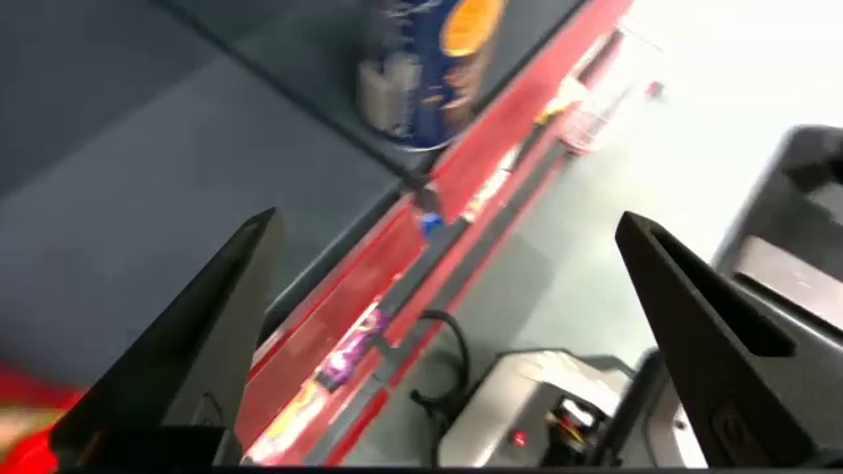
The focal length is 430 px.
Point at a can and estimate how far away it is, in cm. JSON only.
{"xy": [431, 34], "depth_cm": 17.7}
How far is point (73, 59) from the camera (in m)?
0.242
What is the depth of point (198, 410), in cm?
7.7
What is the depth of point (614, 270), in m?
1.334
